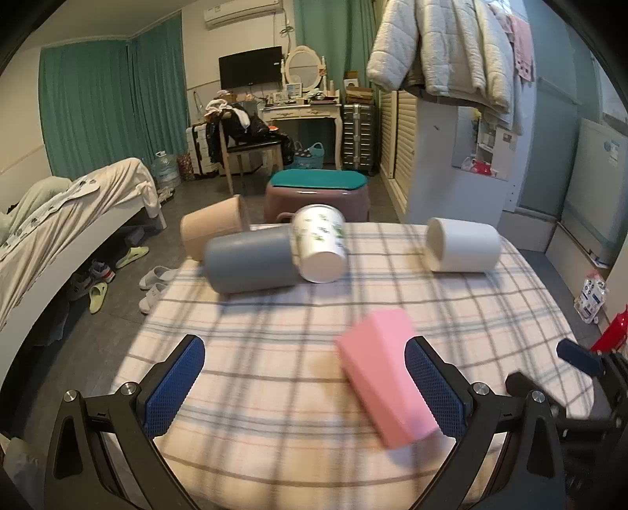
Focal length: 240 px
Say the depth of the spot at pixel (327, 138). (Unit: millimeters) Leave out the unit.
2133
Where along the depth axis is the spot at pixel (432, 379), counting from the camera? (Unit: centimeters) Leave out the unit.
7.9
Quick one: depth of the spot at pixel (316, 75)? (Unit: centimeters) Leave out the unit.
188.3
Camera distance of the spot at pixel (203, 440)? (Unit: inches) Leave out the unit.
5.9
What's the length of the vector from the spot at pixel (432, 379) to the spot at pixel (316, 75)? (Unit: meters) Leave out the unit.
2.697
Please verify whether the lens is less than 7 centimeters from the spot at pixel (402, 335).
no
